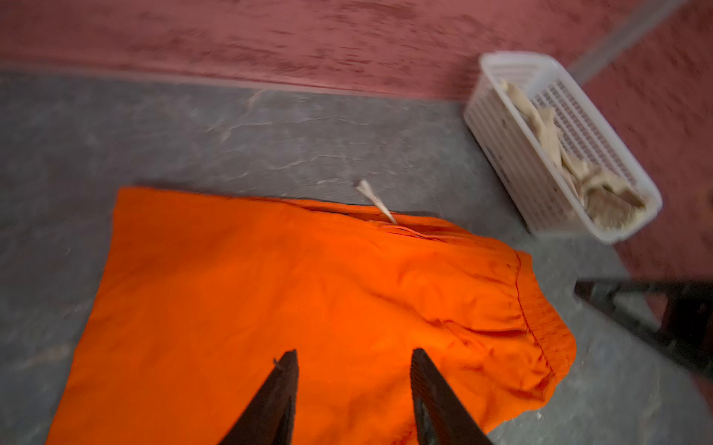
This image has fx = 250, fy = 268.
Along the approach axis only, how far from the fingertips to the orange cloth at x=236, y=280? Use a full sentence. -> Only counting the approach direction, the orange cloth at x=236, y=280 is forward of the fingertip plane by 15.8 centimeters.
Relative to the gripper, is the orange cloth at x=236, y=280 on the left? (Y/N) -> Y
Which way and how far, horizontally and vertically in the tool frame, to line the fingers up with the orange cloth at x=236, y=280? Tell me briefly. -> You'd move 12.6 centimeters to the left and 8.9 centimeters down.
